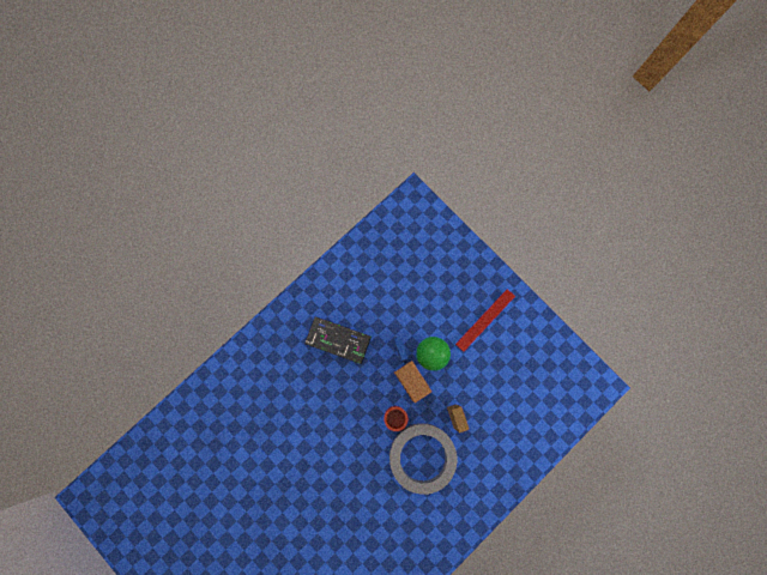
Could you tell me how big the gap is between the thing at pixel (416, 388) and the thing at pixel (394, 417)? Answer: 0.020 m.
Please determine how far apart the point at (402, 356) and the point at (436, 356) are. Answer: 0.057 m.
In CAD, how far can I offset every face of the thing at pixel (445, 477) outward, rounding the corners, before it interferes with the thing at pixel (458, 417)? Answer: 0.016 m.
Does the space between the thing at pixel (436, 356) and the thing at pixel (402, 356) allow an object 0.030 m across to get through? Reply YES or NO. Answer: NO.
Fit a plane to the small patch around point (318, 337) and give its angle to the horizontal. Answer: 0°.
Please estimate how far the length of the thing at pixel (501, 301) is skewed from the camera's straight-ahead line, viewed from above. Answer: 43°.
